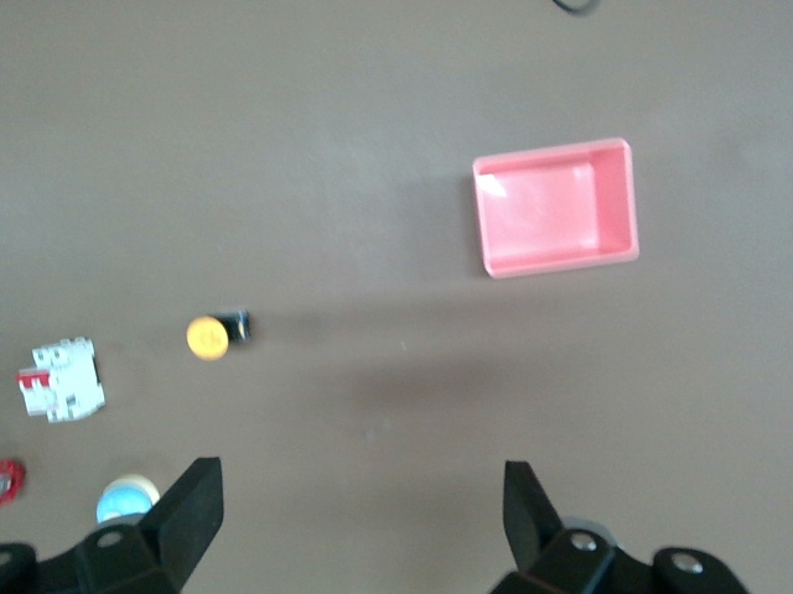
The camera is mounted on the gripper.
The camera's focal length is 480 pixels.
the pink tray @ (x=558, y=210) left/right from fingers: right by 185mm
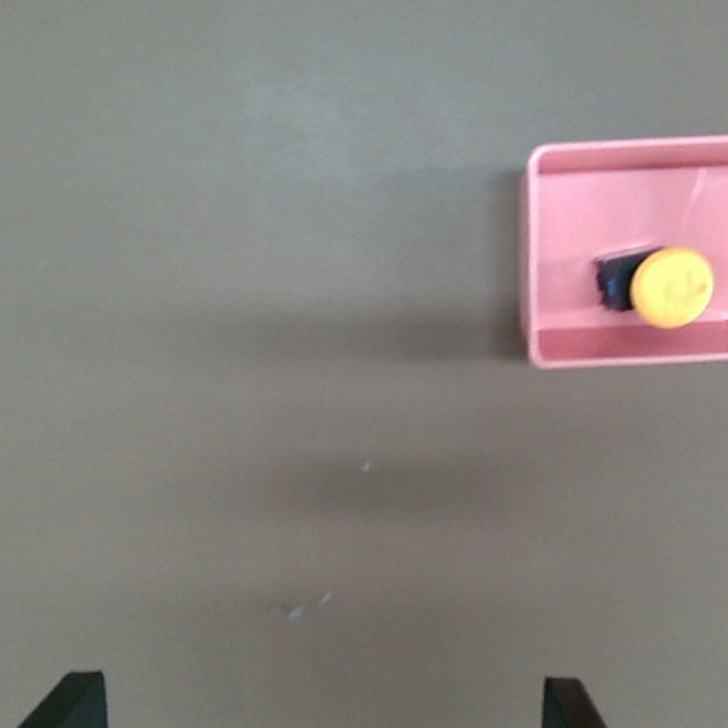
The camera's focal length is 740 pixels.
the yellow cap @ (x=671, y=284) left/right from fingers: right by 155mm
